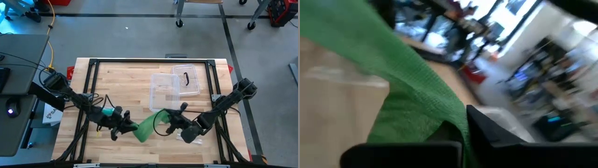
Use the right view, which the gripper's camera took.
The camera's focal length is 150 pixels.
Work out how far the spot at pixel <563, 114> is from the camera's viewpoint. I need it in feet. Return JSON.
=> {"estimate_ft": 9.1}
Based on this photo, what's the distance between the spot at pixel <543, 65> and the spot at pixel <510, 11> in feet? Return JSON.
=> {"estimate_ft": 4.8}
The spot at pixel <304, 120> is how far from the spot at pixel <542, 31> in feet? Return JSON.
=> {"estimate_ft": 13.9}
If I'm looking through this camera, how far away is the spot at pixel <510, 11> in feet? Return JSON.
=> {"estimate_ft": 11.5}
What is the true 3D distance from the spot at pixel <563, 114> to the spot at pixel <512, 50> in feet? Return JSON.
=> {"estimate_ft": 6.0}
